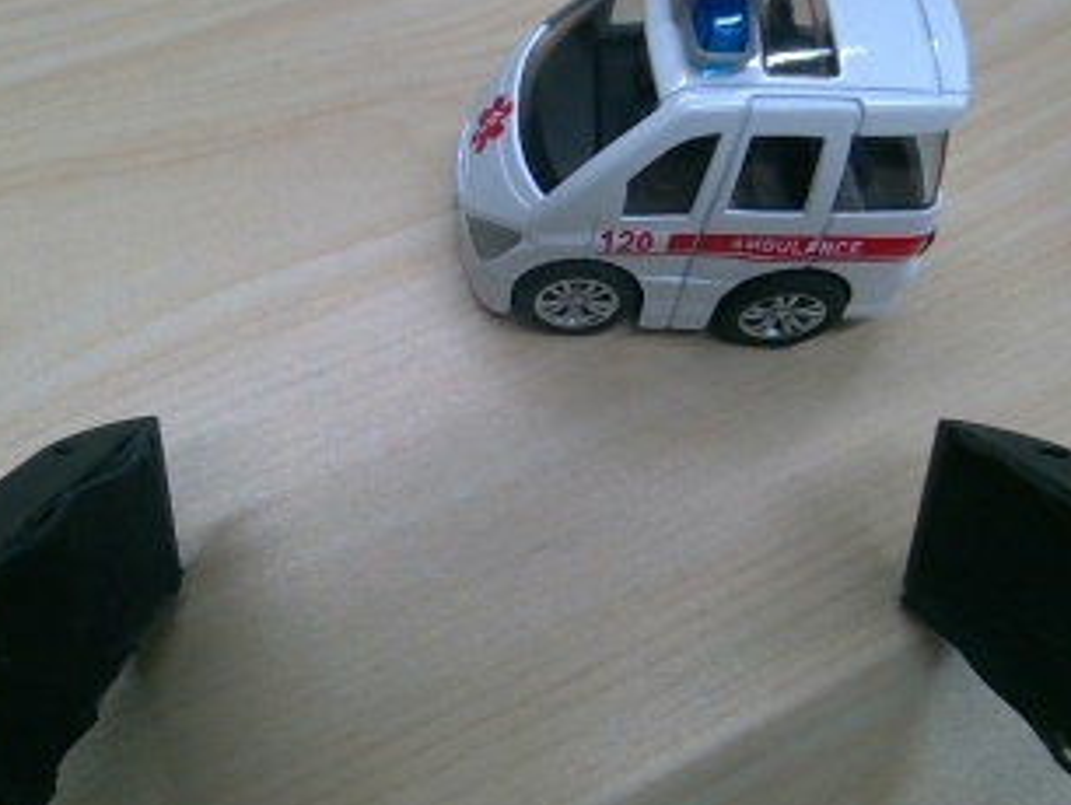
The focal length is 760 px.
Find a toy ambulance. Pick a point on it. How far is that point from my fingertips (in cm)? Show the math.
Where the fingertips would meet: at (536, 460), depth ≈ 11.4 cm
Toy ambulance: at (712, 155), depth ≈ 8.5 cm
Forward = object depth - fingertip depth = 8.5 - 11.4 = -2.9 cm
Right of the fingertips ≈ 1.7 cm
Down from the fingertips ≈ -3.6 cm
Distance = sqrt(forward^2 + right^2 + down^2) = sqrt((-2.9)^2 + 1.7^2 + (-3.6)^2) = 4.9 cm
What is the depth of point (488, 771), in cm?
8.7
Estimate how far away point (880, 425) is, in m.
0.106
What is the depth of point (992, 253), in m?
0.119
